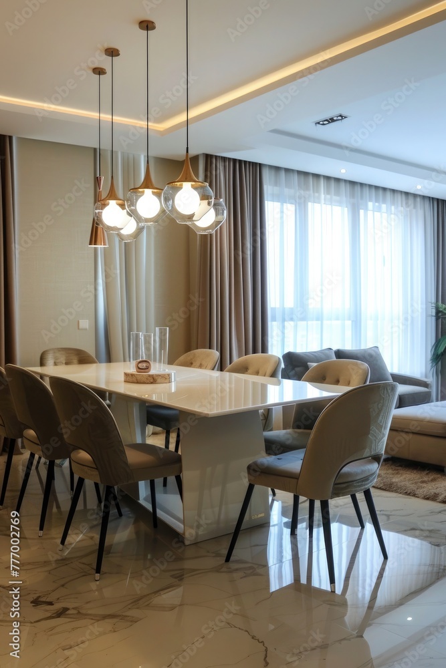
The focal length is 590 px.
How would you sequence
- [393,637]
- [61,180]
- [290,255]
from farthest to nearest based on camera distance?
[290,255], [61,180], [393,637]

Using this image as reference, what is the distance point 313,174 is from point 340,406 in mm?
4847

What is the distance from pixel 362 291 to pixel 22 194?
4.13 m

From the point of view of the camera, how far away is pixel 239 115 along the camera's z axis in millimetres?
4309

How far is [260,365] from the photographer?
371 cm

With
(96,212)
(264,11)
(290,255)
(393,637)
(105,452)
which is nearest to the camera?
(393,637)

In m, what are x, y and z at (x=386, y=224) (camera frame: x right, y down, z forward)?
(2.06, -1.38, 7.43)

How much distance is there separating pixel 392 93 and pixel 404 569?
10.9 feet

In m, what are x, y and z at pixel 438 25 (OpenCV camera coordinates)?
(1.08, -1.54, 2.94)

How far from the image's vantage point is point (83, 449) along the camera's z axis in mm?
2537

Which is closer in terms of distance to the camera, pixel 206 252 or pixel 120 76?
pixel 120 76

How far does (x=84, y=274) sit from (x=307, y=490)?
3451 millimetres

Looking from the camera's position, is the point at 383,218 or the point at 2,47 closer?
the point at 2,47

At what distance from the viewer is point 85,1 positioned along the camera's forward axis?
2.91 m

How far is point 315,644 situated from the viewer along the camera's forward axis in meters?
1.95

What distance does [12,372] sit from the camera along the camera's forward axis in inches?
115

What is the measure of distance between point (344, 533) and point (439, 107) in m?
3.41

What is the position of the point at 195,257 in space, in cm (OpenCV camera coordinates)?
(-26, -74, 568)

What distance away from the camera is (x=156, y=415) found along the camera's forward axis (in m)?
3.84

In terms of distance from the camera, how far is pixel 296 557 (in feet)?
8.76

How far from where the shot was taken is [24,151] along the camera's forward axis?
4844 millimetres

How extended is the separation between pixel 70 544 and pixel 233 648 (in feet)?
3.83

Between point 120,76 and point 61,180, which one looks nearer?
point 120,76
